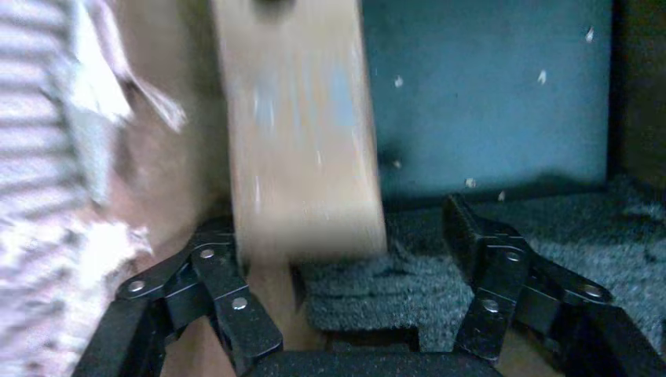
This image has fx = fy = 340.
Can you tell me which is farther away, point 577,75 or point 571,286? Given point 577,75 and point 571,286, the farther one from the lens is point 577,75.
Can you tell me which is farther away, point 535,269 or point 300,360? Given point 535,269 and point 300,360, the farther one from the lens is point 535,269.
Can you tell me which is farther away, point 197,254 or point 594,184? Given point 197,254 and point 594,184, the farther one from the lens is point 594,184.
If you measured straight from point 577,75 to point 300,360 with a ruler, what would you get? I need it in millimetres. Between point 577,75 and point 300,360, the distance is 217 millimetres.
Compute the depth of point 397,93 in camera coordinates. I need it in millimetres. The z-distance from the camera to point 397,93 is 203 millimetres.
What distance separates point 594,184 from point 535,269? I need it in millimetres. A straight line from point 594,184 to point 535,269 would be 137 millimetres long.
